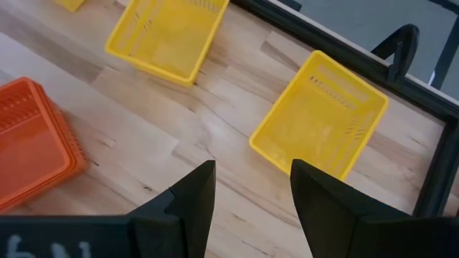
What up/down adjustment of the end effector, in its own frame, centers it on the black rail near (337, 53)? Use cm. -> 4.2 cm up
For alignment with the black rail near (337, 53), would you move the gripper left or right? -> Right
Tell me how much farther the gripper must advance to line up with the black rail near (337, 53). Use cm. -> 27.6 cm
